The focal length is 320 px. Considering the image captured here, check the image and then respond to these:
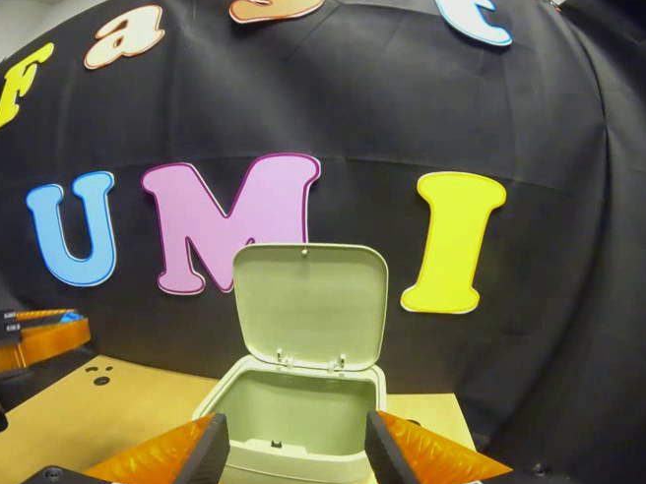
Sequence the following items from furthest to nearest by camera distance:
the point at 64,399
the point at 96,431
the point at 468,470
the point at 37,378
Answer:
1. the point at 37,378
2. the point at 64,399
3. the point at 96,431
4. the point at 468,470

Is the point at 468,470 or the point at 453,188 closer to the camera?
the point at 468,470

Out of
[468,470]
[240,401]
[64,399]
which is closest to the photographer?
[468,470]

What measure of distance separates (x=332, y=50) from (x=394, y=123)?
18.7cm

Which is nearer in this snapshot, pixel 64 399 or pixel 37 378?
pixel 64 399

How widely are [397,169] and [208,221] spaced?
347mm

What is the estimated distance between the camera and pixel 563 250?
485 mm

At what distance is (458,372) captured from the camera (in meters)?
0.609

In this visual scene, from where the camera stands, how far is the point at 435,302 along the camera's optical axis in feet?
1.819

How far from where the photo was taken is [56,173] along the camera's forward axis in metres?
0.555

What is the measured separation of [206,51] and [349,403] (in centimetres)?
74.2

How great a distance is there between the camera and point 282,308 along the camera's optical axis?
1.252 ft

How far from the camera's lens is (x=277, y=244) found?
1.175ft

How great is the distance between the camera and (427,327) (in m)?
0.578

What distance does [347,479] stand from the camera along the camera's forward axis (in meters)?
0.229

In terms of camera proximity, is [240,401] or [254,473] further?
[240,401]

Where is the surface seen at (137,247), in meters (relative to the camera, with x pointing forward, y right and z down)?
(0.592, -0.388, 0.001)

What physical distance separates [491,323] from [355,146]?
17.85 inches

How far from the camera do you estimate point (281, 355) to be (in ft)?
1.305

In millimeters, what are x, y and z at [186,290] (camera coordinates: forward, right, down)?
(609, -280, 109)

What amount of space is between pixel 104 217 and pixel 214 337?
0.397 m

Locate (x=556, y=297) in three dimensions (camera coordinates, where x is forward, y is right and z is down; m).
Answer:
(0.511, 0.480, 0.103)

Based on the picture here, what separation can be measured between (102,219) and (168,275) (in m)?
0.215
